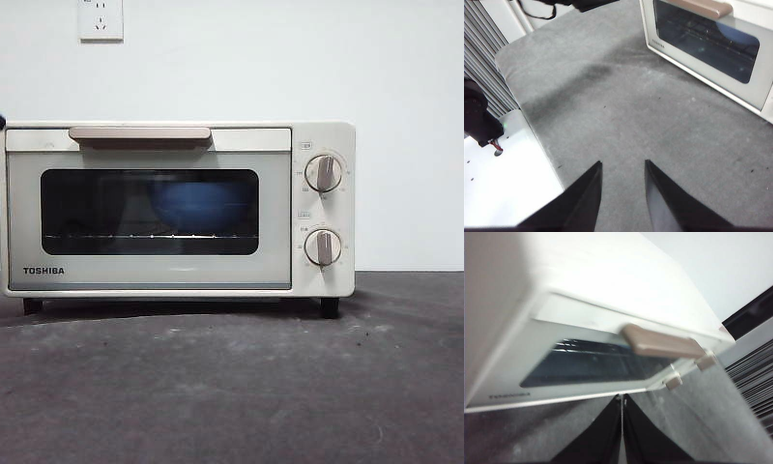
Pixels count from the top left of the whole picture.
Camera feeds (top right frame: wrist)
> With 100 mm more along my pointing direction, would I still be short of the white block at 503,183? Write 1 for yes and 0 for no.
1
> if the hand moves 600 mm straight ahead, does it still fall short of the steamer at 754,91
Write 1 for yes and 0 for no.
0
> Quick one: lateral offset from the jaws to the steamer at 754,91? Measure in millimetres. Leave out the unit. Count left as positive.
-208
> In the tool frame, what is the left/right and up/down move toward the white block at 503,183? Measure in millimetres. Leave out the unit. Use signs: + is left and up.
+228, -202
